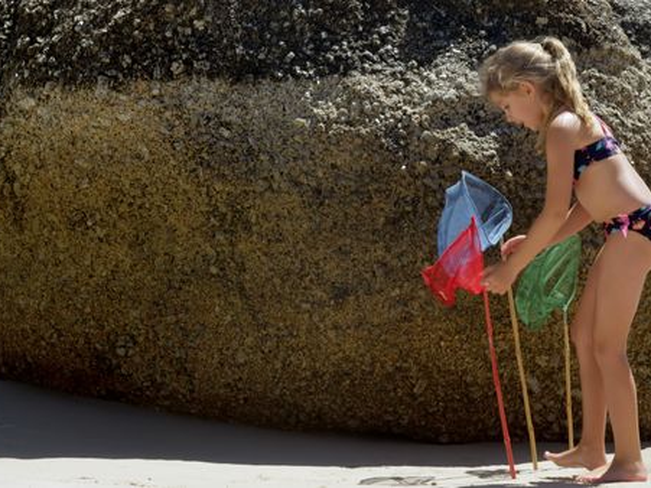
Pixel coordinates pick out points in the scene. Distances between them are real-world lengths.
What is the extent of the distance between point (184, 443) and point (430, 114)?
133cm

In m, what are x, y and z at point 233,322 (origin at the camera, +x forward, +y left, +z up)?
(9.30, 0.30, -0.26)

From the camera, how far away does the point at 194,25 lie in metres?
9.33

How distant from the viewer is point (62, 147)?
950 cm

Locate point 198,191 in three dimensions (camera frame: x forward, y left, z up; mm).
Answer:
(9165, 407, 169)

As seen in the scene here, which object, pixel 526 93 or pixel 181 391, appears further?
pixel 181 391

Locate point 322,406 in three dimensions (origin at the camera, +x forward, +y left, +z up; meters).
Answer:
(9.35, 0.01, -0.53)

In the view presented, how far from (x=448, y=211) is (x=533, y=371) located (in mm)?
1051

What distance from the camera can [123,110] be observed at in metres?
9.26

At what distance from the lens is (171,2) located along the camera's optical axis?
943 cm

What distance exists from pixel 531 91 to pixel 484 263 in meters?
1.22

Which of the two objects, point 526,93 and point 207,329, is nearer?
point 526,93

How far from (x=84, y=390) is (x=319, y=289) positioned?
140 cm

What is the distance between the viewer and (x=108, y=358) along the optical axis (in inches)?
388

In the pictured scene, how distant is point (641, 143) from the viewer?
910 centimetres

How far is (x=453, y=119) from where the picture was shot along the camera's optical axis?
9.02 m

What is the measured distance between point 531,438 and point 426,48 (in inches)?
60.8

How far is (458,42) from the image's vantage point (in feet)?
30.4

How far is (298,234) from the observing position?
9.01 m

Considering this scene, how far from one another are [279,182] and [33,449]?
1.15 m
